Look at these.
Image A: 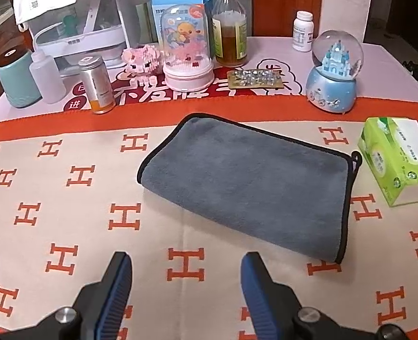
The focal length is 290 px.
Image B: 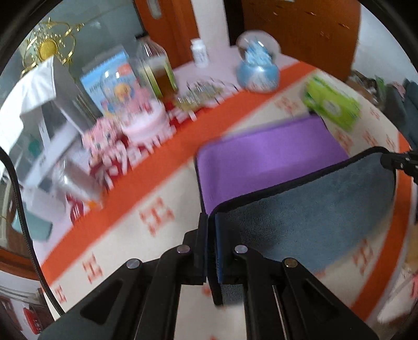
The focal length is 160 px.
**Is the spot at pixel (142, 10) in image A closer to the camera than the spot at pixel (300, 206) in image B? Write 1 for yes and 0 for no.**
0

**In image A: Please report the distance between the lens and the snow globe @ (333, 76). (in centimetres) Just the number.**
47.3

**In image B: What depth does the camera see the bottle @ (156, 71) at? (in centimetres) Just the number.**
29.7

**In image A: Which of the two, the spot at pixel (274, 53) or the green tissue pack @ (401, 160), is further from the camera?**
spot at pixel (274, 53)

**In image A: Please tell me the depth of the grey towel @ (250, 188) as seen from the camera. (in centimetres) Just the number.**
40.6

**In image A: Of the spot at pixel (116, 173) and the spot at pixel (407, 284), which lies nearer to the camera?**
spot at pixel (407, 284)

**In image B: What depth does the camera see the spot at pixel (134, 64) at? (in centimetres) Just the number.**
27.3

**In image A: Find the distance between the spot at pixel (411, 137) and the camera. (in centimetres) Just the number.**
38.0

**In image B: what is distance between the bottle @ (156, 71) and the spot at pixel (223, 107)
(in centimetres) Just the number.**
17.8

